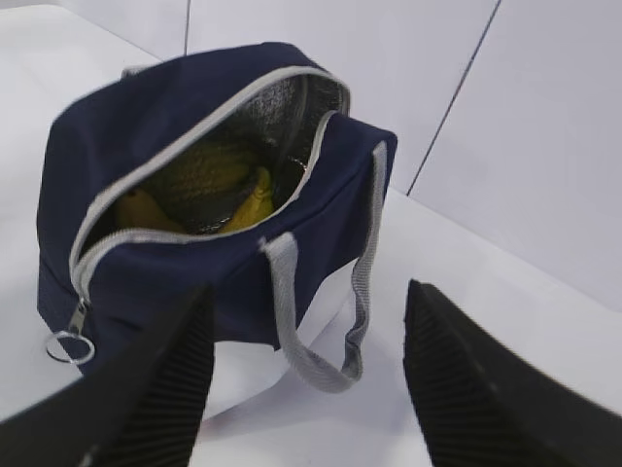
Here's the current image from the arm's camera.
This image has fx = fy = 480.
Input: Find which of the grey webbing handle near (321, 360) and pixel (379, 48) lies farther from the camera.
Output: Pixel (379, 48)
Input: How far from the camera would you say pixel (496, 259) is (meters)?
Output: About 0.592 m
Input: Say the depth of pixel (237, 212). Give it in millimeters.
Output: About 449 mm
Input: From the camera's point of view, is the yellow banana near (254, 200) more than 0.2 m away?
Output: Yes
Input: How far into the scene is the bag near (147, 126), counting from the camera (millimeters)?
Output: About 270 mm
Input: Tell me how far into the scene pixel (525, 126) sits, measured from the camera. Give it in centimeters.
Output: About 52.9 cm
